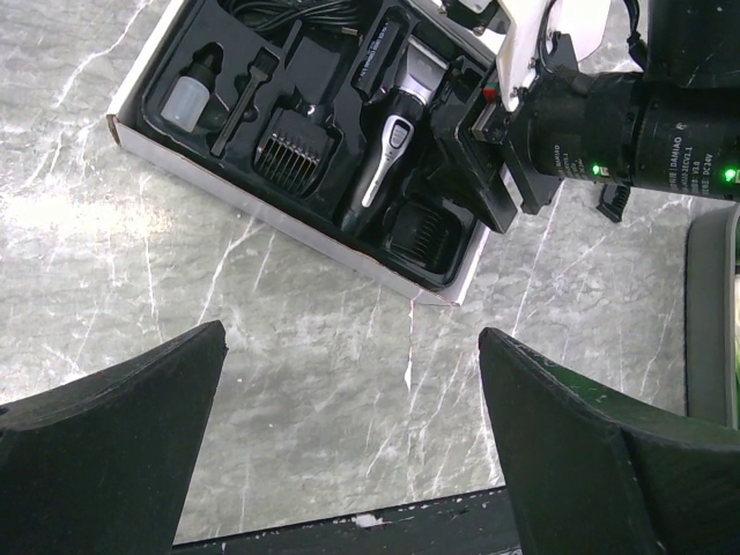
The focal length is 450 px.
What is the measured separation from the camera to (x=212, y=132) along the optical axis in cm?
29.4

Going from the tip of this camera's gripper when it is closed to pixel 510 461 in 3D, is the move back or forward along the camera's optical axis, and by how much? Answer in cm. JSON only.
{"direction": "back", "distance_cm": 3.3}

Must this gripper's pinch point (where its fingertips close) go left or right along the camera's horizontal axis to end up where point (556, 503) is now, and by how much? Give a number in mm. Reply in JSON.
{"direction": "right", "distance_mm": 43}

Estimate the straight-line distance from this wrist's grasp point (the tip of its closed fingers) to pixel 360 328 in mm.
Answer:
241

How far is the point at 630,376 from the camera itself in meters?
0.54

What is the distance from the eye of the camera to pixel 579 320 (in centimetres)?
50.0

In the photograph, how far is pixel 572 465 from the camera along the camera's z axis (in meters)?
0.08

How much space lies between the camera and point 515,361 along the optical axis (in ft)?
0.37

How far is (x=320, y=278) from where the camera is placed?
14.78 inches

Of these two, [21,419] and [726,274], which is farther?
[726,274]

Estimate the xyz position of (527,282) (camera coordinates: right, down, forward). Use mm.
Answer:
(166, 2, 470)

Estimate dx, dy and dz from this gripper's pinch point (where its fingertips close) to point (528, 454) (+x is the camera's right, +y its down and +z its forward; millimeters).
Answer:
(43, 22, -47)

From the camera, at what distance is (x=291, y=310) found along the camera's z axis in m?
0.36

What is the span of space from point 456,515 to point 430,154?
0.33m

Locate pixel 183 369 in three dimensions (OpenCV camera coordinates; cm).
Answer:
(-4.8, 2.3, 11.7)

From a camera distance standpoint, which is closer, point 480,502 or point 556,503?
point 556,503

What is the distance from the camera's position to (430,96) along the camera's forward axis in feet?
1.21

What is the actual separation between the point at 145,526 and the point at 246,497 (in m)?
0.28

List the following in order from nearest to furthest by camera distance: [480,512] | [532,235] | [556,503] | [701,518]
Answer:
[701,518] < [556,503] < [480,512] < [532,235]

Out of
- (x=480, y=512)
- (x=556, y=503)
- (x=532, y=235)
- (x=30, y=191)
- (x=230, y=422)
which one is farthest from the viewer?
(x=532, y=235)

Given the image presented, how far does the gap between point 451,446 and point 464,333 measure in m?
0.11

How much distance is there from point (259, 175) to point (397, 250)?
11.4 centimetres

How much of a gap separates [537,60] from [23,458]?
263mm

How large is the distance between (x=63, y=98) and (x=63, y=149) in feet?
0.11

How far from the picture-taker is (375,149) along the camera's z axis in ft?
1.13

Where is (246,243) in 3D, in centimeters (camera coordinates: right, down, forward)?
(-9.4, -2.9, 35.1)
